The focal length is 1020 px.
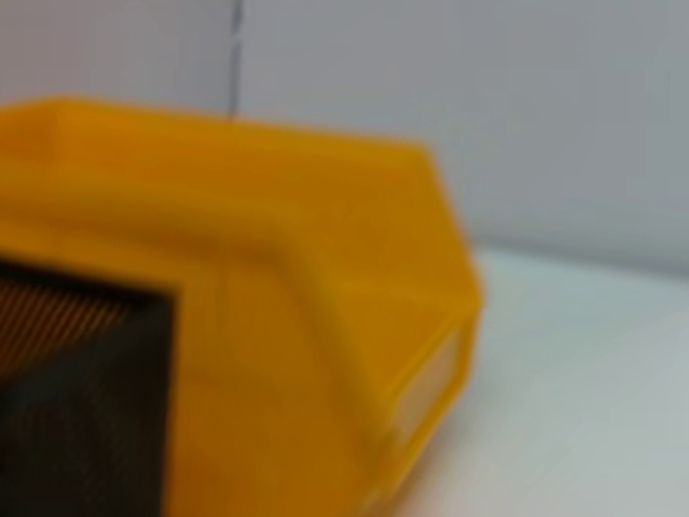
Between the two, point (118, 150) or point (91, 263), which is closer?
point (91, 263)

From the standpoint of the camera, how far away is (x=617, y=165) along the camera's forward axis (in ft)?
2.352

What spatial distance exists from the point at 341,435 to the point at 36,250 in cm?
12.1

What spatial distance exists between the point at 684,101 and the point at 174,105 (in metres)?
0.351

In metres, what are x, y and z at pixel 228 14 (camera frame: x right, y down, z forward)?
(-0.086, -0.182, 0.771)

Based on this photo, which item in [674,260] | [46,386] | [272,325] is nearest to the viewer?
[46,386]

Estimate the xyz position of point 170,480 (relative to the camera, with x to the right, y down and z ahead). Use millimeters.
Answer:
(-61, 79, 366)

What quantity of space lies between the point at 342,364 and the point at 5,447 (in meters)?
0.127

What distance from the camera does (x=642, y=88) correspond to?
0.697m

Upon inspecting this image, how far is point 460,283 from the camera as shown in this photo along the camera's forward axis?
0.440m

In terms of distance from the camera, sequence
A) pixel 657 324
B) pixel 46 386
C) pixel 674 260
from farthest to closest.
pixel 674 260 > pixel 657 324 > pixel 46 386

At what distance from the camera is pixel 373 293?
1.479 ft

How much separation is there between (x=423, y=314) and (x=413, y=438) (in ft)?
0.275

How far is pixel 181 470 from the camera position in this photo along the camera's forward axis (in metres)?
0.364

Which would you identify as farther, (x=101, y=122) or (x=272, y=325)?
(x=101, y=122)

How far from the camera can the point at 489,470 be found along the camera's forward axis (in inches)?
16.72

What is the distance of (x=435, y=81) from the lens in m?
0.741

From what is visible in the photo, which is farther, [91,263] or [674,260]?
[674,260]

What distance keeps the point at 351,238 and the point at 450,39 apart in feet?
1.061

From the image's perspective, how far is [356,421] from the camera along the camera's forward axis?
32.9cm

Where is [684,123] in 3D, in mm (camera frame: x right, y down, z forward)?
(232, -92, 694)

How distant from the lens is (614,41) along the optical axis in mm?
694

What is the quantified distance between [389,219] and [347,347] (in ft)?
0.427
